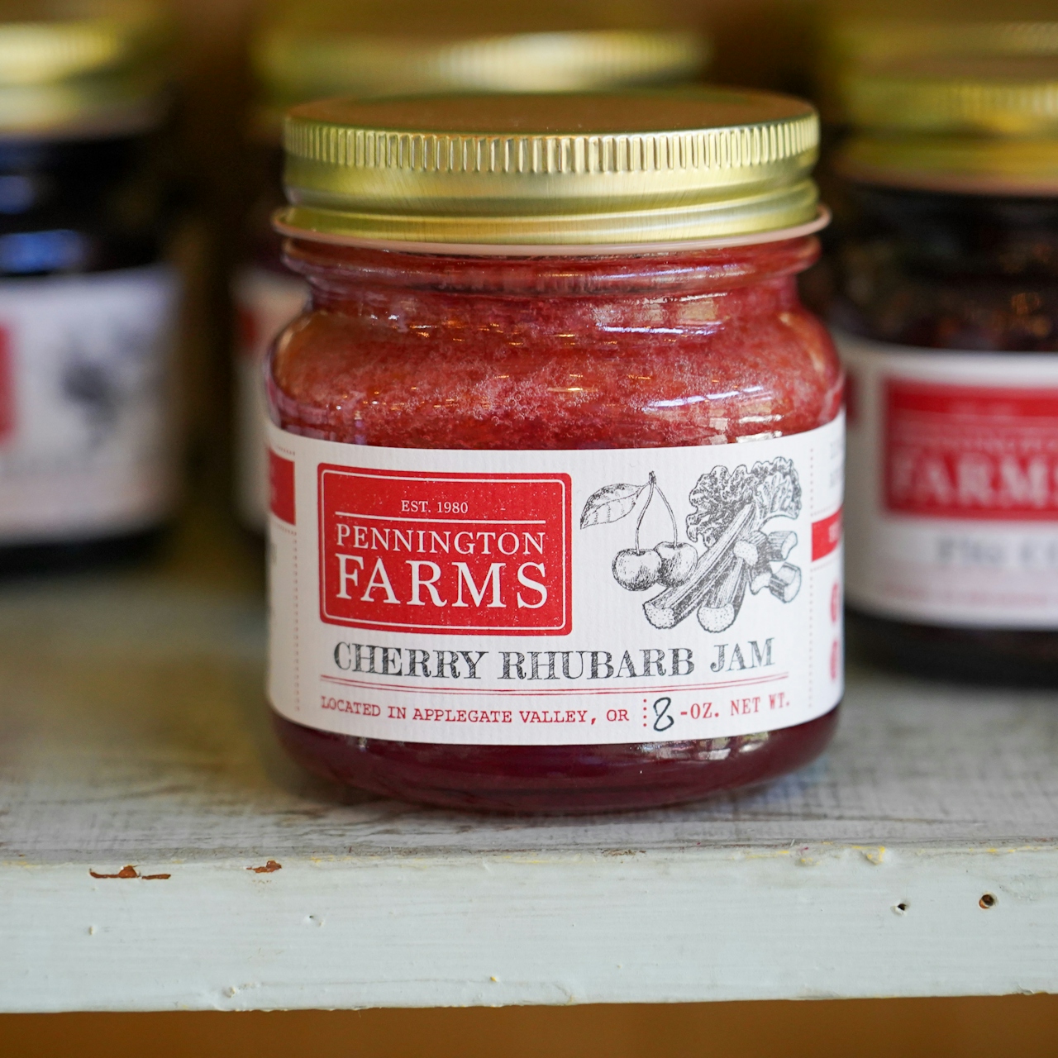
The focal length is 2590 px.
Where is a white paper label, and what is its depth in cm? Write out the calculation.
Position in the image: (556, 588)
Edge pixels: (273, 593), (840, 584)
Span in pixels = √((840 - 273)² + (593 - 584)²) = 567 px
Physical span ≈ 7.5 cm
Distance from the camera = focal length · physical span / span in pixels = 2590 · 7.5 / 567 = 34.3 cm
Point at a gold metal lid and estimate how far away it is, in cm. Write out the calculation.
Position in the image: (552, 169)
Edge pixels: (286, 173), (815, 159)
Span in pixels = √((815 - 286)² + (173 - 159)²) = 529 px
Physical span ≈ 6.9 cm
Distance from the camera = focal length · physical span / span in pixels = 2590 · 6.9 / 529 = 33.8 cm
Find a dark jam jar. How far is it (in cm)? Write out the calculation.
Position in the image: (555, 450)
Edge pixels: (555, 101), (555, 809)
Span in pixels = 809 - 101 = 708 px
Physical span ≈ 9.4 cm
Distance from the camera = focal length · physical span / span in pixels = 2590 · 9.4 / 708 = 34.4 cm
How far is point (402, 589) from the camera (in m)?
0.343
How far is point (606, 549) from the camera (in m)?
0.338
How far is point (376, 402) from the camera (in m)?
0.340
